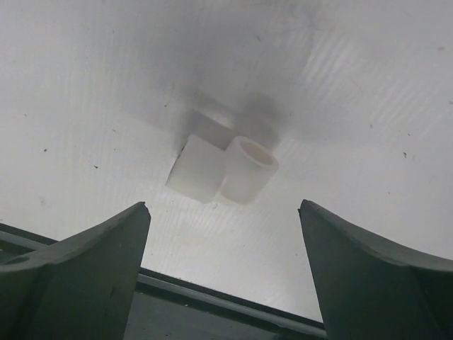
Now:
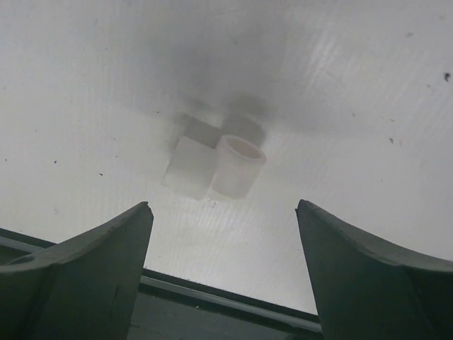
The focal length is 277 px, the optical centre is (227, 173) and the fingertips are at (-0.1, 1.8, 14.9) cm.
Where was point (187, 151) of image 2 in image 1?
[198, 153]
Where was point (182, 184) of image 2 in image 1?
[190, 187]
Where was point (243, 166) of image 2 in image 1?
[255, 171]
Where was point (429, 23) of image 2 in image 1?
out of view
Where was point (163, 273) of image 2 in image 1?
[154, 270]
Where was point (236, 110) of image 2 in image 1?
[250, 112]
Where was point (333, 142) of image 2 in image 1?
[346, 151]
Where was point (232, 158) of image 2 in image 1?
[244, 163]
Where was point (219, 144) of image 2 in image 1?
[231, 146]
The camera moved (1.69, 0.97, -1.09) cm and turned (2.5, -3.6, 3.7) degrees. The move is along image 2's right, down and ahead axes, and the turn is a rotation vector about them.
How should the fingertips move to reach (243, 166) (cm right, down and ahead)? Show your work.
In image 1: (255, 171)
Lens distortion: small
With the camera's turn undone = (255, 171) rotated by (-2.5, 3.6, -3.7) degrees = (273, 181)
Parallax in x = 273 - 243 = 30 px
Pixels from centre = 273 - 227 = 46 px
Depth = (focal length * move right - pixels from centre * move ahead) / parallax = (277 * 1.69 - 46 * (-1.09)) / 30 = (468.13 - (-50.14)) / 30 = 518.27 / 30 = 17.3 cm
Right of the camera = (x - centre x) * depth / focal length = (243 - 227) * 17.3 / 277 = 1.0 cm
Down from the camera = (y - centre y) * depth / focal length = (166 - 173) * 17.3 / 277 = -0.4 cm
Offset = (right, down, depth) - fingertips = (1.0, -0.4, 17.3) - (-0.1, 1.8, 14.9) = (1.1, -2.2, 2.4) cm
Between the fingers? no
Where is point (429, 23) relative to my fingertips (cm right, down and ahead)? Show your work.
In image 1: out of view, so can't triangulate
Depth by eye ~ 15.2 cm
Right of the camera = (x - centre x) * depth / focal length = (429 - 227) * 15.2 / 277 = 11.1 cm
Down from the camera = (y - centre y) * depth / focal length = (23 - 173) * 15.2 / 277 = -8.2 cm
Offset = (right, down, depth) - fingertips = (11.1, -8.2, 15.2) - (-0.1, 1.8, 14.9) = (11.2, -10.0, 0.3) cm
Between the fingers? no
